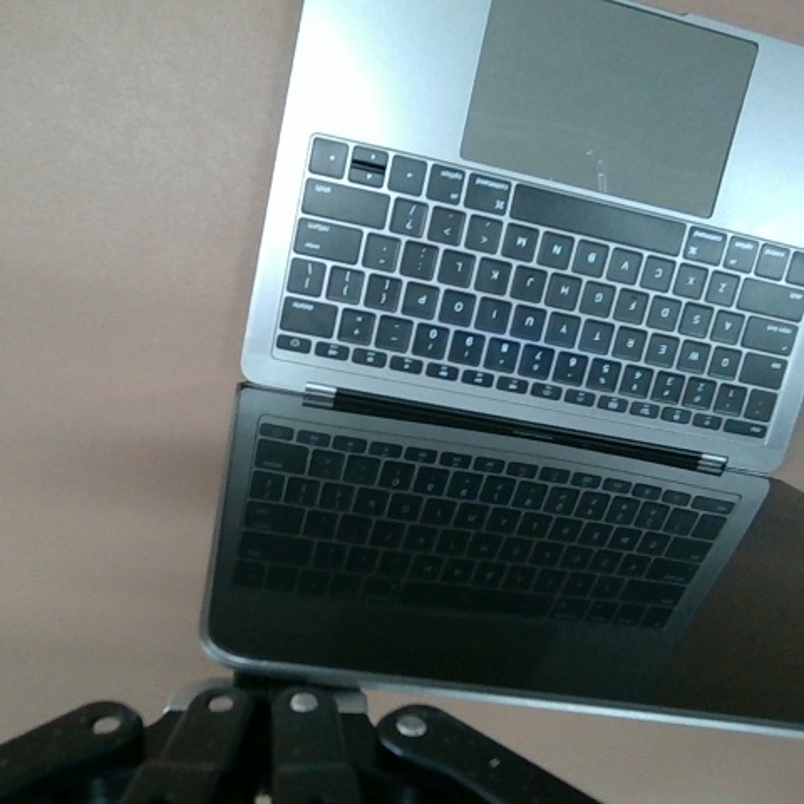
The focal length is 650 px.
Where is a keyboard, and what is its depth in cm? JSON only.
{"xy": [441, 272], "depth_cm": 31.4}
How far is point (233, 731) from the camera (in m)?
0.11
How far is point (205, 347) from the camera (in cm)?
31.5
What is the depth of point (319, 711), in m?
0.12
